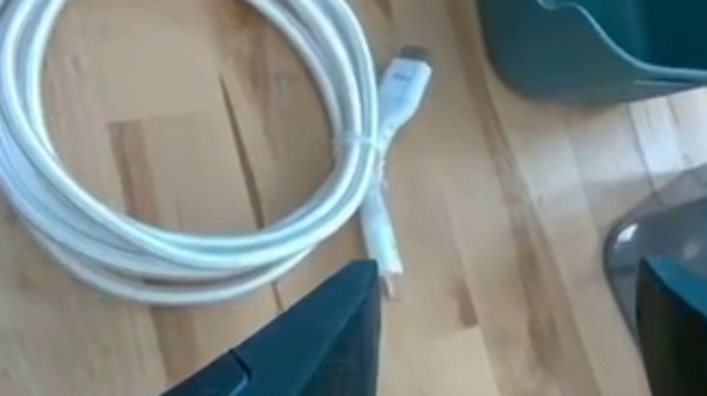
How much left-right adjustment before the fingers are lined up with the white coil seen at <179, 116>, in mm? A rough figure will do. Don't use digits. Left: one hundred fifteen millimetres
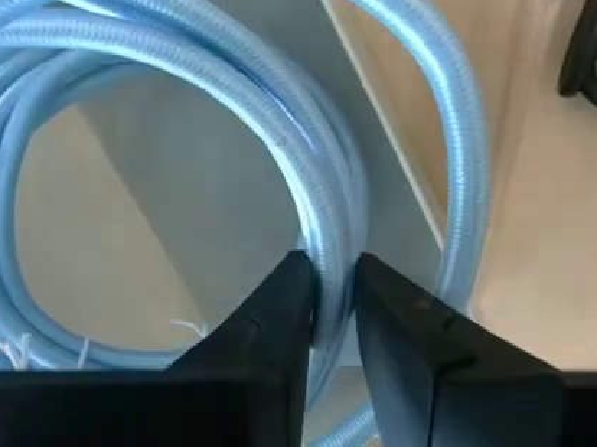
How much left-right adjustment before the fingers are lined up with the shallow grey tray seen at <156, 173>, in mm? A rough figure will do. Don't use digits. Left: sixty-two millimetres
